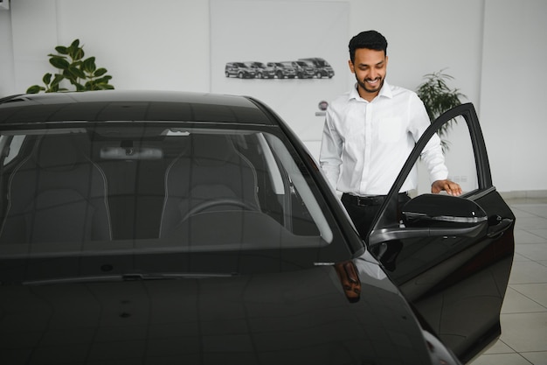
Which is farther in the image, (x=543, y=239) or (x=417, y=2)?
(x=417, y=2)

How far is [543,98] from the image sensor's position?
7.17 m

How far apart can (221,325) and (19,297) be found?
1.16 ft

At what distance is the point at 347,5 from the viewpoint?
6.69 meters

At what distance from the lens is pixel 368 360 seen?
87 cm

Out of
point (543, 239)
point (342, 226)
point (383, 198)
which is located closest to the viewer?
point (342, 226)

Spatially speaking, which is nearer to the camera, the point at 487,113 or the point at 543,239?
the point at 543,239

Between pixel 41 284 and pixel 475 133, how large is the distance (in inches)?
50.6

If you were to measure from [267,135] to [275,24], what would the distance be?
535 centimetres

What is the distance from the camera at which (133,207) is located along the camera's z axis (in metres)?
1.35

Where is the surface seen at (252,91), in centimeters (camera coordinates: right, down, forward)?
(-23, -101, 667)

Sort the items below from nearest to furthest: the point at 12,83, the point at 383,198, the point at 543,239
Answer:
the point at 383,198 < the point at 543,239 < the point at 12,83

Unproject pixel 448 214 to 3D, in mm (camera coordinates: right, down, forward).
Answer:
(396, 71, 1360)

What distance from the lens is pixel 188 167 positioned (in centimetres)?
142

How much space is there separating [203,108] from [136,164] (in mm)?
216

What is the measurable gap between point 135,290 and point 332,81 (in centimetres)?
597

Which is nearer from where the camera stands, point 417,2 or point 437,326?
point 437,326

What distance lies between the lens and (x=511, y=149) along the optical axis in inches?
284

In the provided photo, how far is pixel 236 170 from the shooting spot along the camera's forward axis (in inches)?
58.3

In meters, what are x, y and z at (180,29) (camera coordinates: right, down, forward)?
(-0.99, -1.63, 6.43)

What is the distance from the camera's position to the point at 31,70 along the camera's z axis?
6156mm

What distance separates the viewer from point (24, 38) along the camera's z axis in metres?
6.10

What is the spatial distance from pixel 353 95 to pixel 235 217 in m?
1.31
